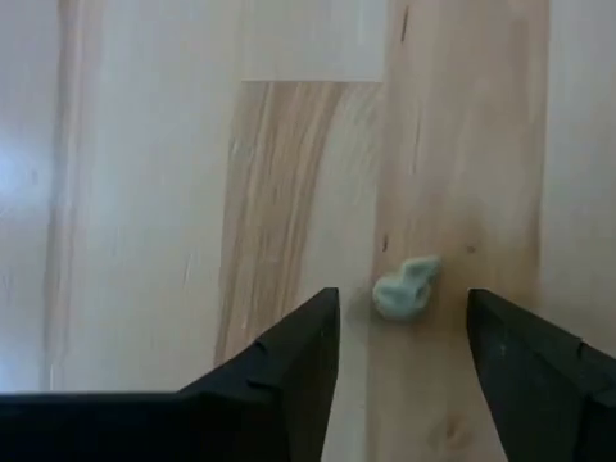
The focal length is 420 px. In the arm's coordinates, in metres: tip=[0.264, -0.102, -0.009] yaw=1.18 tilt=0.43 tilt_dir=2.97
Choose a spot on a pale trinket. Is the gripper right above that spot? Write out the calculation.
Pale trinket: at (406, 286)
Spot straight below the gripper: (406, 307)
Gap right in the picture ≈ 0.000 m
Gap up in the picture ≈ 0.005 m
Picture right, in the arm's axes = (cos(yaw), sin(yaw)) = (cos(1.18), sin(1.18)) = (0.381, 0.925)
Picture up, in the arm's axes = (-sin(yaw), cos(yaw)) = (-0.925, 0.381)
Move = gap right × picture right + gap up × picture up = 0.000 × (0.381, 0.925) + 0.005 × (-0.925, 0.381) = (-0.005, 0.002) m
Goal = tip + move = (0.264, -0.102) + (-0.005, 0.002) = (0.259, -0.100) m
Length of the move = √((-0.005)² + 0.002²) = 0.005 m
Lined up (within 0.02 m)? 0.005 < 0.02, so yes
